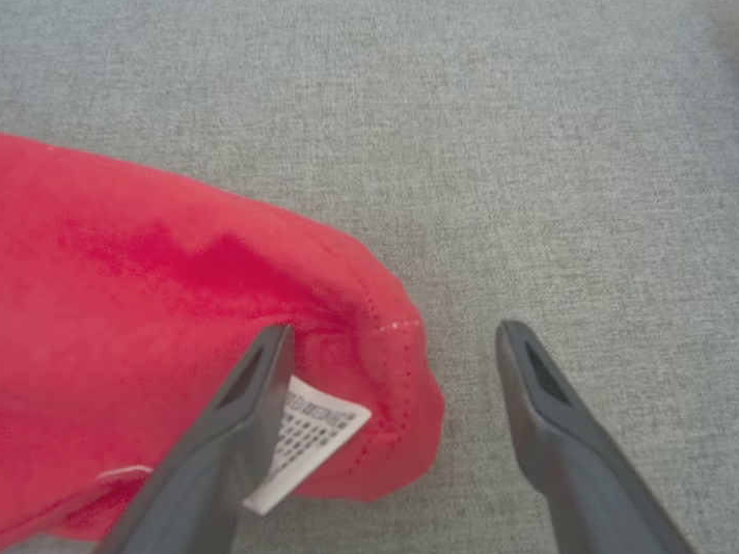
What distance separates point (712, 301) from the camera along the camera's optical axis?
0.133 metres

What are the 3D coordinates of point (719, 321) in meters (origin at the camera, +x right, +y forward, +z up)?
(0.096, 0.130, -0.012)

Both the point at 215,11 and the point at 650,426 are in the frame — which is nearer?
the point at 650,426

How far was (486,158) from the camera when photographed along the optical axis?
0.156 m

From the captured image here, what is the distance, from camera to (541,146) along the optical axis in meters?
0.157

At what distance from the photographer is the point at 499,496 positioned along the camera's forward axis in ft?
0.377

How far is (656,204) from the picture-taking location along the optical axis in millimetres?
147

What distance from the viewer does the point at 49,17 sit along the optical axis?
0.197 meters

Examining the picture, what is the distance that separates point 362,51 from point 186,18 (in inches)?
2.57

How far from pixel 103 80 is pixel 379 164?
97mm

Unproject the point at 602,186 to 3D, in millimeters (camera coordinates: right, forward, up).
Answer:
(70, 150, 28)

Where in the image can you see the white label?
(306,435)

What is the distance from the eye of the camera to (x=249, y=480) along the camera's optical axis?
8.2cm

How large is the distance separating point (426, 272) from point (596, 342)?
0.163ft

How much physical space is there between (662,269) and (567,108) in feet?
0.202

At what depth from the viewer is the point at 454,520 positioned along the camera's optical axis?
0.373ft

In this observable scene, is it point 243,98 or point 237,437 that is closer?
point 237,437
